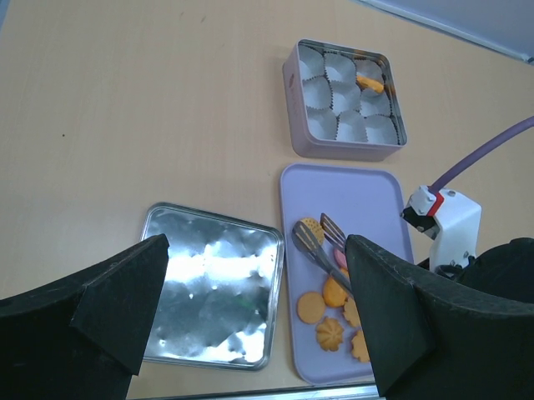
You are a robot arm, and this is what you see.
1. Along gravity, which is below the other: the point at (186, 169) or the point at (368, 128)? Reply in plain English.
Of the point at (186, 169) and the point at (368, 128), the point at (186, 169) is lower.
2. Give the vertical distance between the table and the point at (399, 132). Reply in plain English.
The point at (399, 132) is 46 millimeters above the table.
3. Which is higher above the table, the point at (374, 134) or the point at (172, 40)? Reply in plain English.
Of the point at (374, 134) and the point at (172, 40), the point at (374, 134) is higher.
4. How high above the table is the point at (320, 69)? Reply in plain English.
The point at (320, 69) is 41 millimeters above the table.
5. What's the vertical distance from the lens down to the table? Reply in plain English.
The lens's height over the table is 424 millimeters.
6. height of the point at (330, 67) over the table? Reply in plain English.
The point at (330, 67) is 41 millimeters above the table.
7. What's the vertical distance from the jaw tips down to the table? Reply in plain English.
To bring its tips level with the table, the hand must descend 283 millimeters.
